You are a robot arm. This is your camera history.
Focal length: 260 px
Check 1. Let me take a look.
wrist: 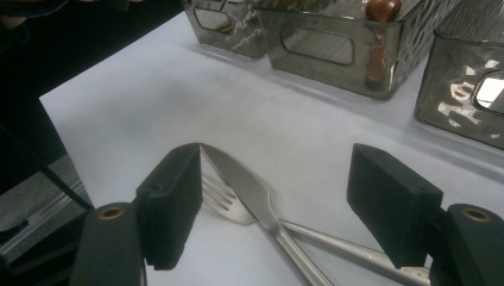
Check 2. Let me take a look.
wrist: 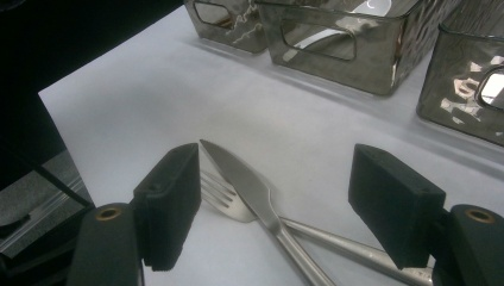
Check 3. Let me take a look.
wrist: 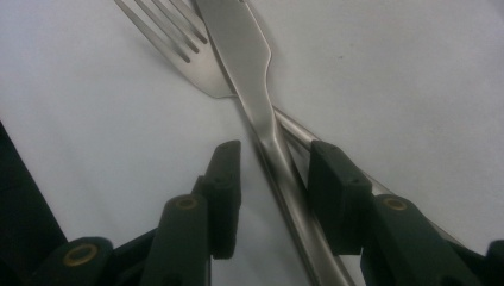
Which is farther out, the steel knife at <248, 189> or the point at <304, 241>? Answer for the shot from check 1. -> the steel knife at <248, 189>
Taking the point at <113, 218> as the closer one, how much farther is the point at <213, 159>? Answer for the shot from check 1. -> 7.2 inches
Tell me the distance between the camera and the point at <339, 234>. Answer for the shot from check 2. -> 6.9 inches
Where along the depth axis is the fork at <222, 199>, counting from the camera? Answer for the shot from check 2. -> 8.4 inches
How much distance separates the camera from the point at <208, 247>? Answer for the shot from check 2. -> 7.6 inches
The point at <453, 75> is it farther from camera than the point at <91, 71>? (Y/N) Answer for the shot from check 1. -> N
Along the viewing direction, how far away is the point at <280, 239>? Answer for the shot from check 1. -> 7.0 inches
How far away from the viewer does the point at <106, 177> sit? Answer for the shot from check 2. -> 10.7 inches
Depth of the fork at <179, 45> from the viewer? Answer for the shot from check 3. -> 4.7 inches
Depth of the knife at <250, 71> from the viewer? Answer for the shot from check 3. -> 4.3 inches
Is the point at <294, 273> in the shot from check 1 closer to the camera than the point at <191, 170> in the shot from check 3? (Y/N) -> N
